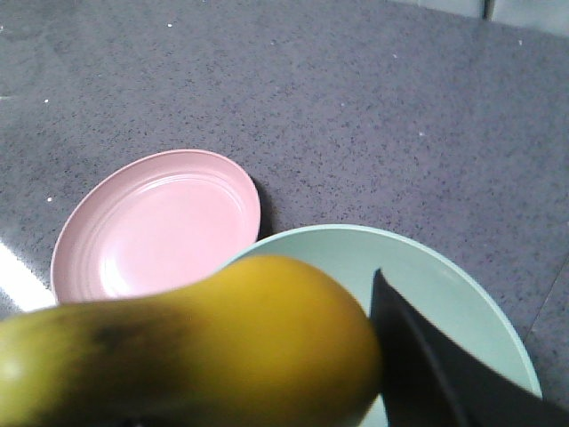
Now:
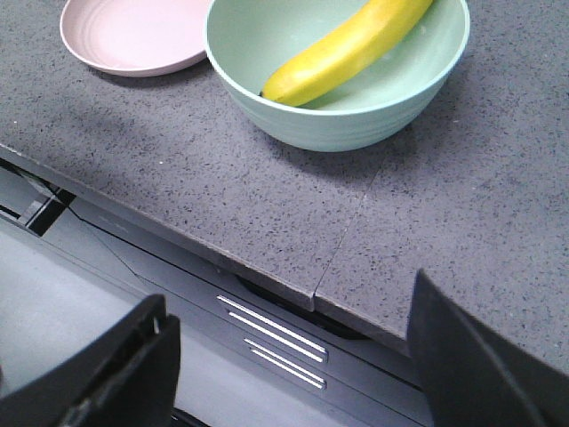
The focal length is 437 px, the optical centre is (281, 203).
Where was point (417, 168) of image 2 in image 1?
out of view
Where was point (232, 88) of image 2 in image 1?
out of view
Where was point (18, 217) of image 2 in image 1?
hidden
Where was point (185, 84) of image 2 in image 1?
hidden
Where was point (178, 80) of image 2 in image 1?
hidden
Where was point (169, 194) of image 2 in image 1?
out of view
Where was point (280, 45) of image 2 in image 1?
hidden
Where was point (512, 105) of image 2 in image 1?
out of view
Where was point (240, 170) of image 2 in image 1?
out of view
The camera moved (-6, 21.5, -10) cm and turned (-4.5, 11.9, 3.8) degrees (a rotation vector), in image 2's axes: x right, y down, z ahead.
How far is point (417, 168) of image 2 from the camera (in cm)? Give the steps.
Match in image 1: out of view, so can't triangulate
Estimated depth ≈ 36.7 cm
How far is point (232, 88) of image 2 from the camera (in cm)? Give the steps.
Match in image 1: out of view, so can't triangulate
Estimated depth ≈ 30.3 cm
